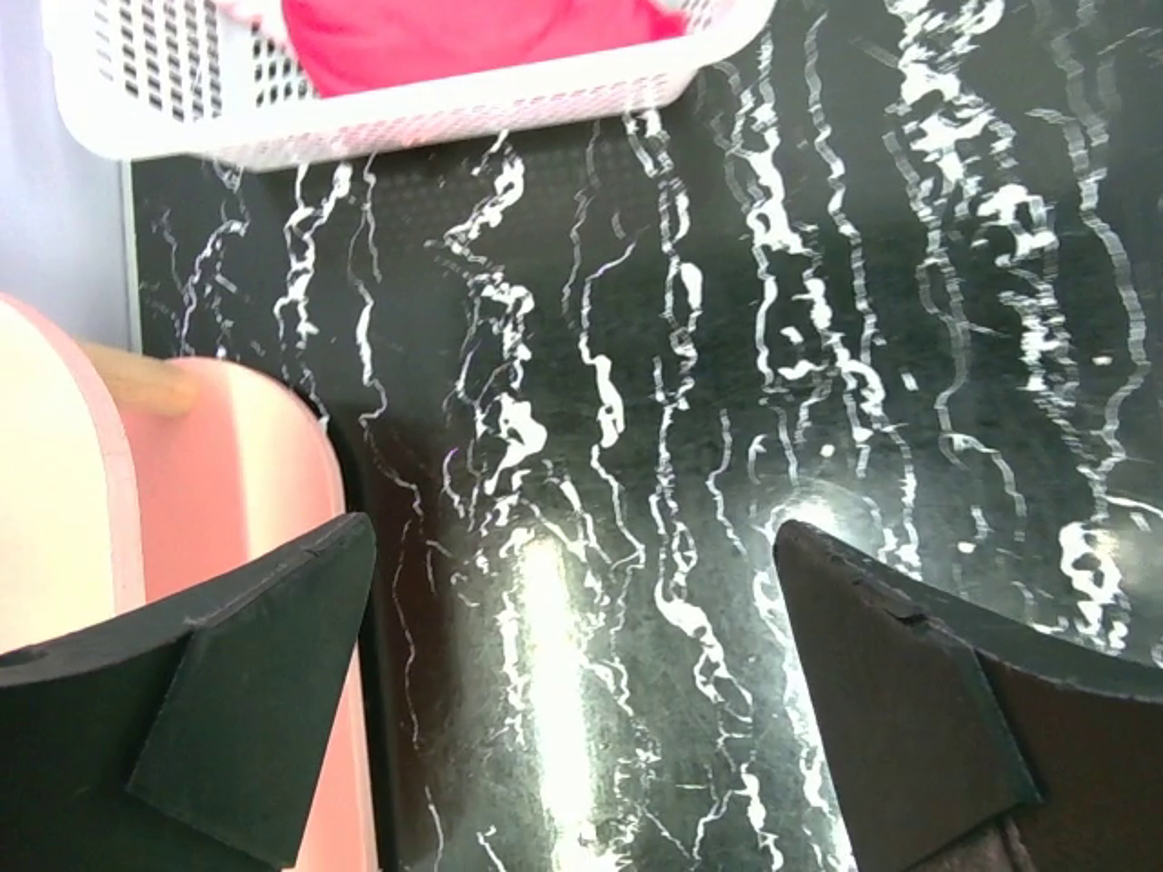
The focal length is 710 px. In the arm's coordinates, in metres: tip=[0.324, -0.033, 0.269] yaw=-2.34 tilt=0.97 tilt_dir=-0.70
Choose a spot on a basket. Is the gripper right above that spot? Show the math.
Basket: pixel (159, 77)
Spot straight below the gripper: (625, 520)
Offset right in the image ≈ -0.256 m
Offset up in the image ≈ 0.241 m
Image right, in the arm's axes = (cos(yaw), sin(yaw)) = (cos(-2.34), sin(-2.34)) = (-0.696, -0.718)
Image up, in the arm's axes = (-sin(yaw), cos(yaw)) = (0.718, -0.696)
Move = offset right × image right + offset up × image up = -0.256 × (-0.696, -0.718) + 0.241 × (0.718, -0.696) = (0.351, 0.016) m
Target = tip + move = (0.324, -0.033) + (0.351, 0.016) = (0.675, -0.017) m
Length of the move = √(0.351² + 0.016²) = 0.351 m
Lined up (within 0.02 m)? 0.351 ≥ 0.02, so no
